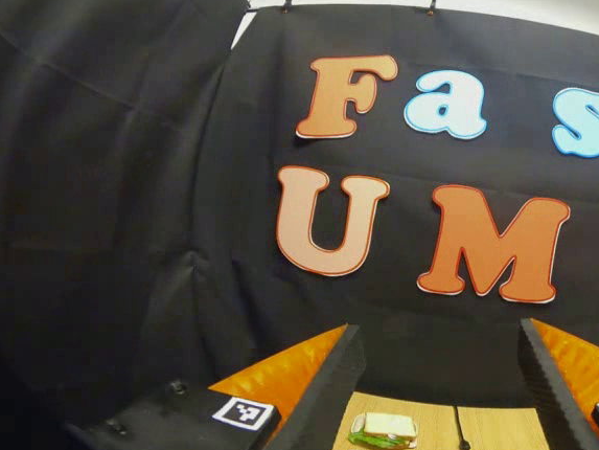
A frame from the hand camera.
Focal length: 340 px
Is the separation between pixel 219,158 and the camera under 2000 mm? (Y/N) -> Y
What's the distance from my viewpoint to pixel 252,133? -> approx. 1052 mm
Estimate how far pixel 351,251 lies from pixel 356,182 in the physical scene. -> approx. 210 mm
